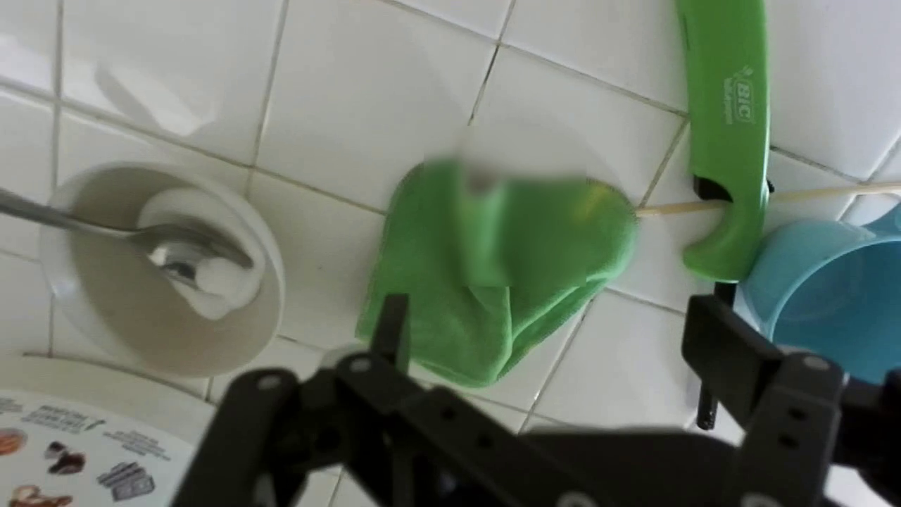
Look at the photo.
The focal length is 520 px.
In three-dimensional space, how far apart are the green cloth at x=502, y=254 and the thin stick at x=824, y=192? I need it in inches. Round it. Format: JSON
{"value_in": 7}
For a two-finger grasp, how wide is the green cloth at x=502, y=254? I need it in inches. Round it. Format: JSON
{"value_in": 5}
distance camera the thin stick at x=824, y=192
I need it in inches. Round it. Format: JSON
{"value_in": 12}
